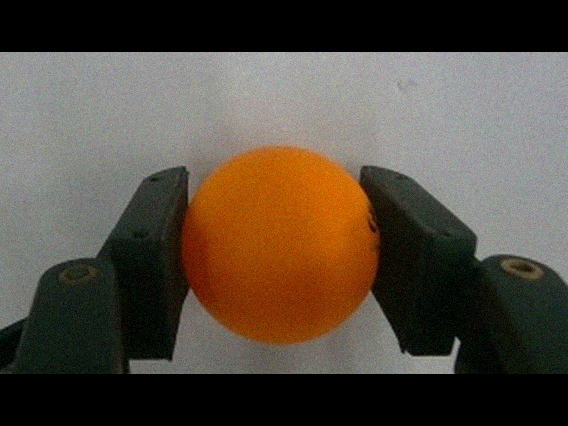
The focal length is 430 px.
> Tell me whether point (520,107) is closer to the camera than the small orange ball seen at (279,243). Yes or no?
No
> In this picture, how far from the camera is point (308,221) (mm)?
About 78 mm
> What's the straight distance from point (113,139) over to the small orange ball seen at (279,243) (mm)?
About 54 mm
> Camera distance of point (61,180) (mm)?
About 102 mm
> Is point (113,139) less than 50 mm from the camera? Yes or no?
No
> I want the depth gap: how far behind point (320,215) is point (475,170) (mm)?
About 34 mm
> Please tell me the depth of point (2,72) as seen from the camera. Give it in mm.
About 97 mm
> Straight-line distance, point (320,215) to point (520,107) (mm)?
About 68 mm
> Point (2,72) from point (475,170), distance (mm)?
About 121 mm
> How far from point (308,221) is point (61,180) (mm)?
About 65 mm
